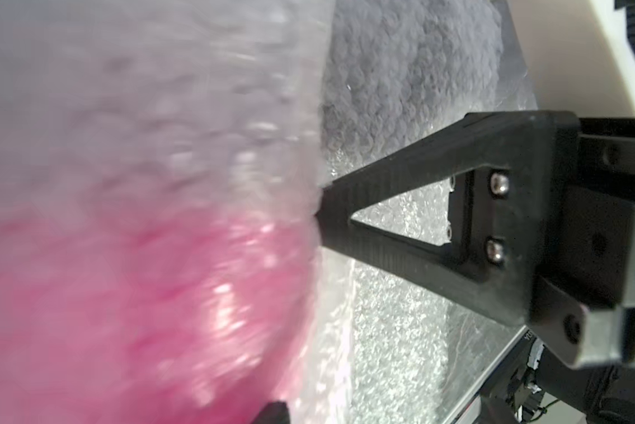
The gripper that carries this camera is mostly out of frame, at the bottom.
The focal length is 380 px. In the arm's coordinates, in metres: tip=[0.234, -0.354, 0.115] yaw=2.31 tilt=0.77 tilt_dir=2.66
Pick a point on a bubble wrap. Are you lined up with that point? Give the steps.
Bubble wrap: pixel (417, 35)
Spot straight below the gripper: (228, 297)
Gap right in the image ≈ 0.112 m
Gap up in the image ≈ 0.111 m
Image right, in the arm's axes = (cos(yaw), sin(yaw)) = (cos(2.31), sin(2.31)) = (-0.674, 0.739)
Image up, in the arm's axes = (-sin(yaw), cos(yaw)) = (-0.739, -0.674)
Move = gap right × image right + gap up × image up = 0.112 × (-0.674, 0.739) + 0.111 × (-0.739, -0.674) = (-0.158, 0.008) m
Target = tip + move = (0.234, -0.354) + (-0.158, 0.008) = (0.076, -0.346) m
Distance to move = √((-0.158)² + 0.008²) = 0.158 m
Lined up (within 0.02 m)? 0.158 ≥ 0.02, so no
